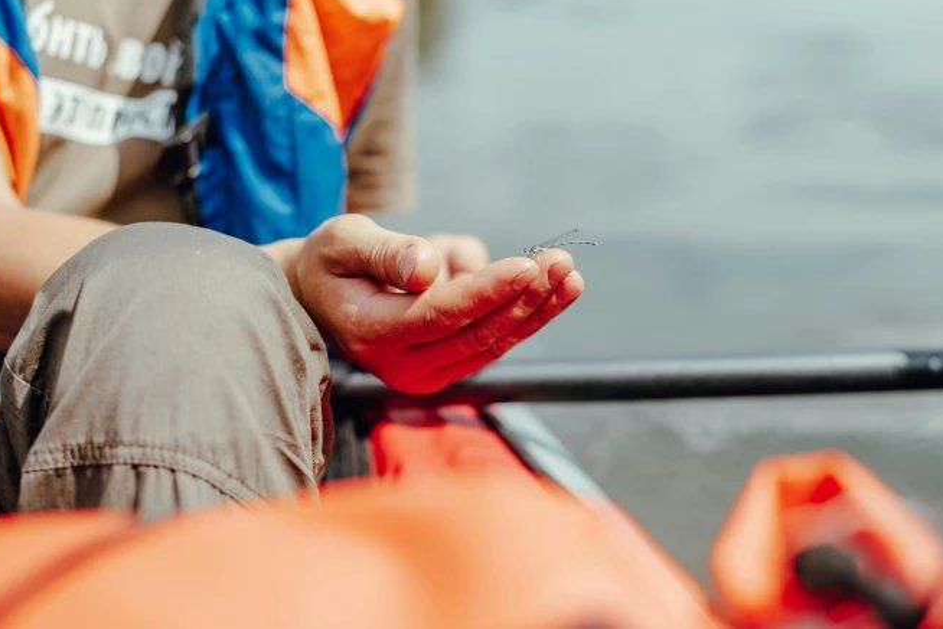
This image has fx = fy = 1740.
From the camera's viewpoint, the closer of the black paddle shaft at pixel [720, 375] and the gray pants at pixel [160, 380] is the gray pants.
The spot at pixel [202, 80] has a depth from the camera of 128 cm.
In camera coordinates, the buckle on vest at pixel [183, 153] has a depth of 127 cm.
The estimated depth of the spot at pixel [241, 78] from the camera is 128 cm.
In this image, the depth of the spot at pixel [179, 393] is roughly 80 cm.
